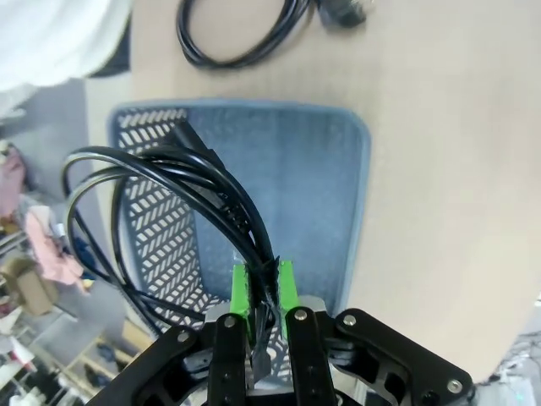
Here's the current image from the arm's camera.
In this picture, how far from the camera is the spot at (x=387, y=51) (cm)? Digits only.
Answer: 26.0
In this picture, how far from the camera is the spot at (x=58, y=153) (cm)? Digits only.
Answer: 174.3
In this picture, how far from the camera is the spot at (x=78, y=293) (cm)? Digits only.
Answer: 231.9
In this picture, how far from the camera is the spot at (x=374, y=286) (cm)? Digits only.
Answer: 36.3
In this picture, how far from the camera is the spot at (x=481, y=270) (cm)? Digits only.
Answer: 30.9
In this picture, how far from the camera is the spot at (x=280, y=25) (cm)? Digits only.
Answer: 27.0
